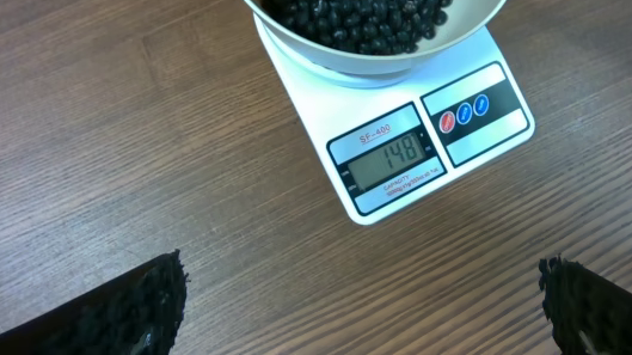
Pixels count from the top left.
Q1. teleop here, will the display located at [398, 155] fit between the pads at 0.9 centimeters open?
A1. no

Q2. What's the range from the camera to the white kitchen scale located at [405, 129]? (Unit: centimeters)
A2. 26.8 centimeters

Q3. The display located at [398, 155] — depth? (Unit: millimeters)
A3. 267 millimeters

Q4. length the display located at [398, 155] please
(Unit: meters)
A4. 0.051 meters

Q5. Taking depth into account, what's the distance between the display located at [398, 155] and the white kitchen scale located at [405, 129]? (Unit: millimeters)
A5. 19 millimeters

